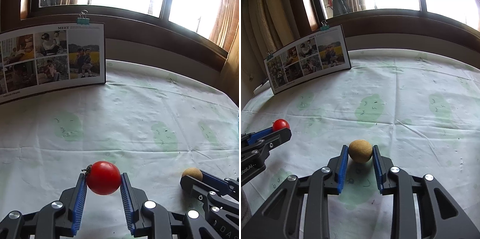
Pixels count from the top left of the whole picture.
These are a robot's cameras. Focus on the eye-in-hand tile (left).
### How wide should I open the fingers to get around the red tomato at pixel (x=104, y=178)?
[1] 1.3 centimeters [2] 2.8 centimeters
2

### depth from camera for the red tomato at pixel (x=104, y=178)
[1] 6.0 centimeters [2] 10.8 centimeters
2

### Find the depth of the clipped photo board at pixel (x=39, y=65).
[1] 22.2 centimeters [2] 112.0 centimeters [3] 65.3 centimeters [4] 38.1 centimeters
1

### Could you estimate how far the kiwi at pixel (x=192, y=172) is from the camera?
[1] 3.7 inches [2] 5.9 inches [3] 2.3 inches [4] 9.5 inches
2

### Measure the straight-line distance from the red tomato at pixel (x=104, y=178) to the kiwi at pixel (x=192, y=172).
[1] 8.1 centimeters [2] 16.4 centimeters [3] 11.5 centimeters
3

